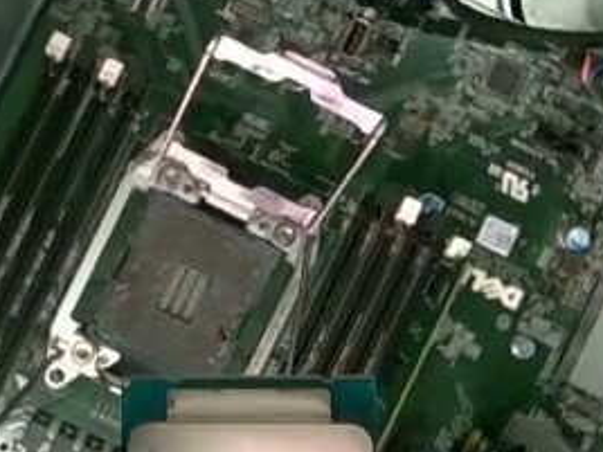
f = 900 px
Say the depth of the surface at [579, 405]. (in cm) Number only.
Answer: 34.5
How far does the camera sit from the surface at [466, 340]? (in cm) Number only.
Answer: 34.0
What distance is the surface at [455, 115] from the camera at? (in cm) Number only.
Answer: 33.5
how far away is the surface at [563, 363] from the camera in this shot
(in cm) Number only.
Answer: 34.2
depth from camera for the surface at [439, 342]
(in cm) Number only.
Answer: 33.8
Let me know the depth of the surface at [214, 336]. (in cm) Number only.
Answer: 32.6
